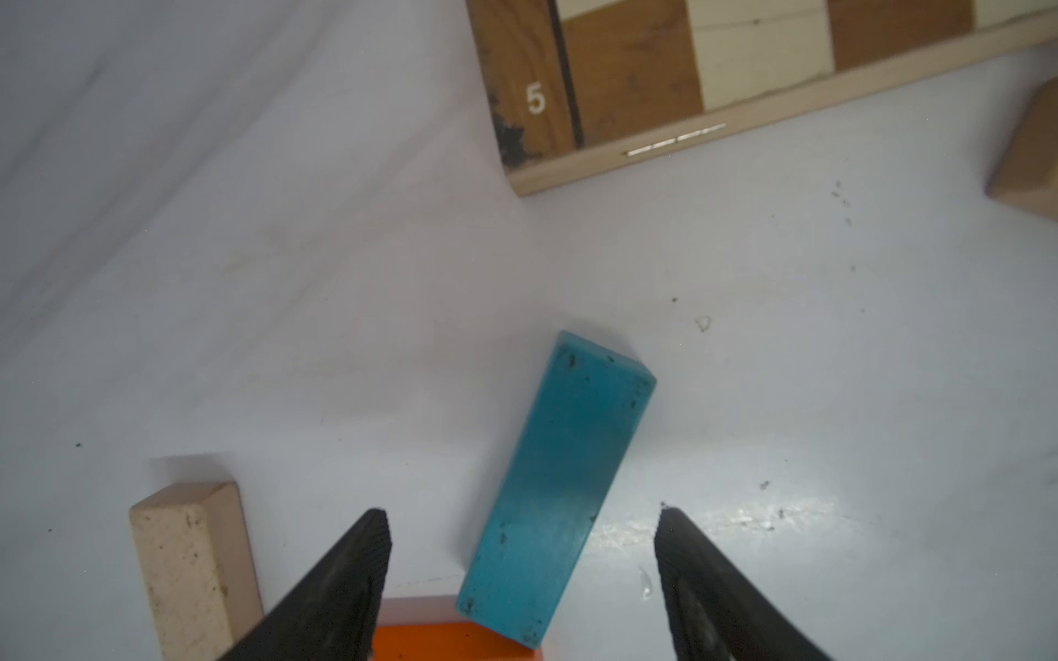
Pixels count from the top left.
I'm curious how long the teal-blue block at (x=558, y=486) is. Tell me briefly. 9.1 cm end to end.
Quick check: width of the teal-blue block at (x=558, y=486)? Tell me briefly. Something like 2.9 cm.
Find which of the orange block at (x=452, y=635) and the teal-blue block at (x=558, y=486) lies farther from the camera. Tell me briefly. The orange block is the farther one.
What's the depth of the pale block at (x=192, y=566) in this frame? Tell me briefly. Approximately 12.6 cm.
